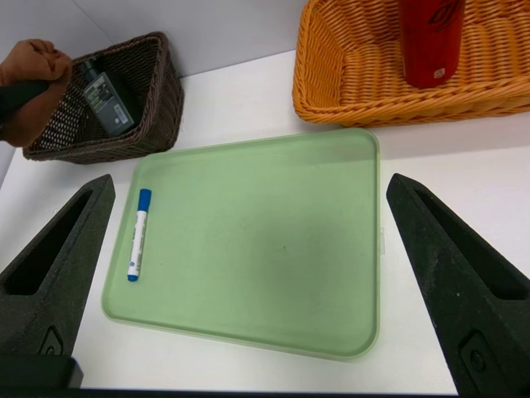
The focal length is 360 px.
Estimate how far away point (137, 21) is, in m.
0.56
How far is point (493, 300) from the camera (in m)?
0.07
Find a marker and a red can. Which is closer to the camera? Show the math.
Marker: pixel (146, 194), depth ≈ 56.9 cm
Red can: pixel (430, 17), depth ≈ 33.1 cm
Comparison: 33.1 < 56.9
Answer: red can
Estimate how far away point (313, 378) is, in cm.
36.8
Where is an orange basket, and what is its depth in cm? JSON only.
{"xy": [351, 92], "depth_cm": 47.1}
